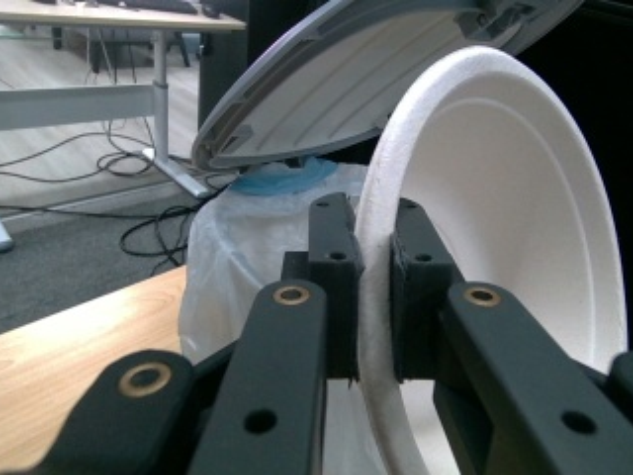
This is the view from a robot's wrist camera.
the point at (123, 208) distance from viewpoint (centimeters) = 180
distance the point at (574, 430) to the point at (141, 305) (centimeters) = 52
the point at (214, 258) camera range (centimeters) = 23
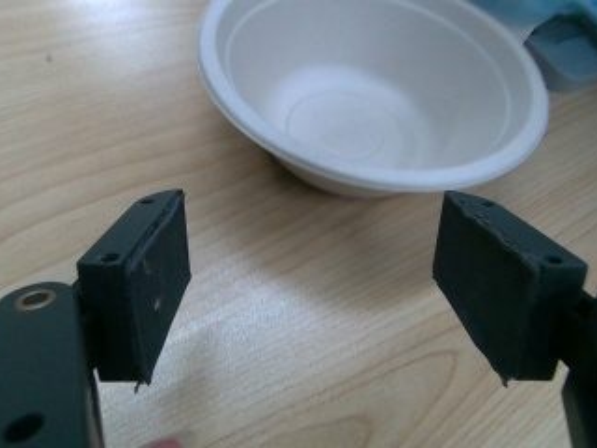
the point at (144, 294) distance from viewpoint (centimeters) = 7
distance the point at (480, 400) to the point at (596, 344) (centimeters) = 8
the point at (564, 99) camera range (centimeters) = 23
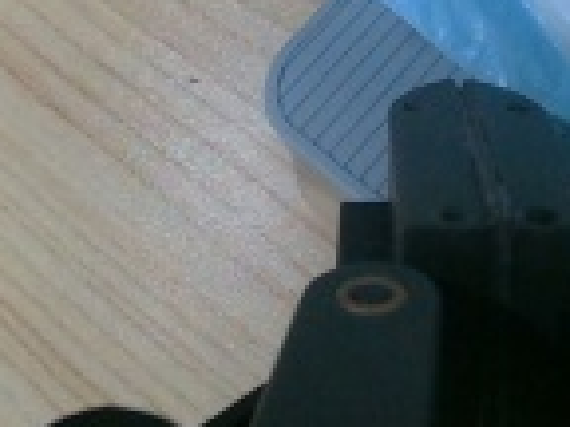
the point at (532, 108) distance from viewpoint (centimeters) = 9
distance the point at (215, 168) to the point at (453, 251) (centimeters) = 7
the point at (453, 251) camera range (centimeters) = 8
